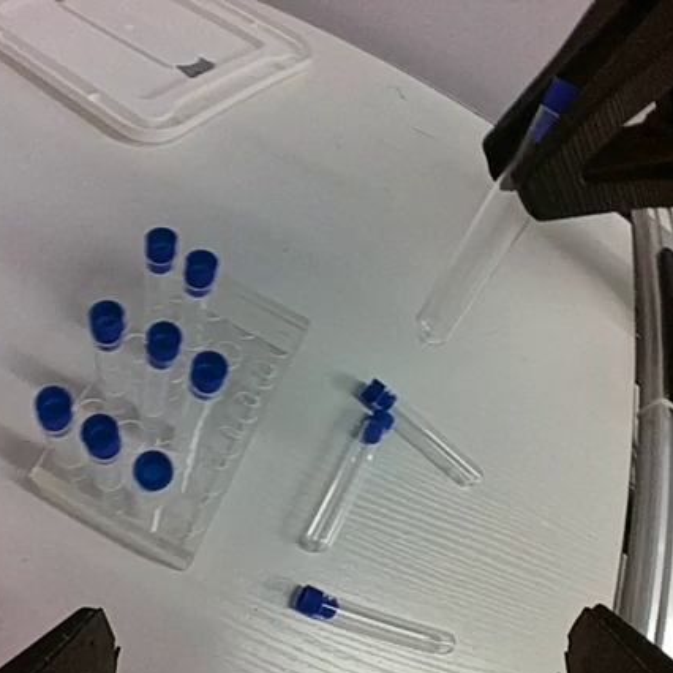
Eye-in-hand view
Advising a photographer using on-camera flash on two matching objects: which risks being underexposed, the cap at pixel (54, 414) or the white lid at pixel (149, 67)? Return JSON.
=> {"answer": "the white lid"}
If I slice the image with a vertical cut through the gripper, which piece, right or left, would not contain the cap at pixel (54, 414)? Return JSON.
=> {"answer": "right"}
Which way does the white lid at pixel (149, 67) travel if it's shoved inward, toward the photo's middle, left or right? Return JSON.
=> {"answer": "right"}
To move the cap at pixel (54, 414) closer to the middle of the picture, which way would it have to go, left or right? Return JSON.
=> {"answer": "right"}
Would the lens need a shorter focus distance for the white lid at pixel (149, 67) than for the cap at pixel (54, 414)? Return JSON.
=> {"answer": "no"}
